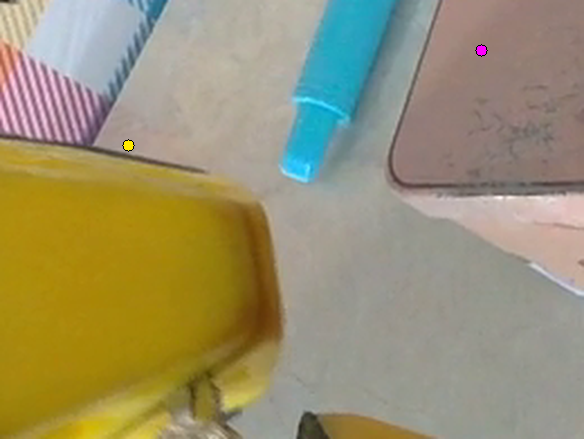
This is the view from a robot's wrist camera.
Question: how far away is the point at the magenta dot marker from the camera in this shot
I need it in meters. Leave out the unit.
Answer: 0.270

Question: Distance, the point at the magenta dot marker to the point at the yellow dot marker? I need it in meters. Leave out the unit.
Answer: 0.440

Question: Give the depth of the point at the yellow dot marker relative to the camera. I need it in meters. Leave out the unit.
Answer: 0.671

